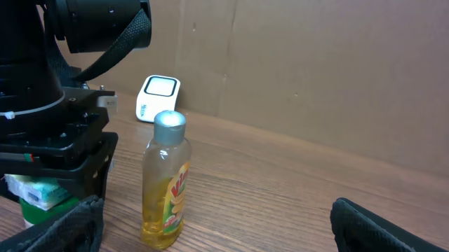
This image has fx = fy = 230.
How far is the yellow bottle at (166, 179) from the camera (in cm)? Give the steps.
Actual size ≈ 4.5 cm
Endpoints: (142, 177), (186, 182)
Size in the image = sqrt((186 - 142)^2 + (182 - 177)^2) = 44 px
Distance from the camera = focal length * actual size / size in the image = 230 * 4.5 / 44 = 23.5 cm
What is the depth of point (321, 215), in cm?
36.6
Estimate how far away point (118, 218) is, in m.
0.299
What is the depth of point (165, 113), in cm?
22.6
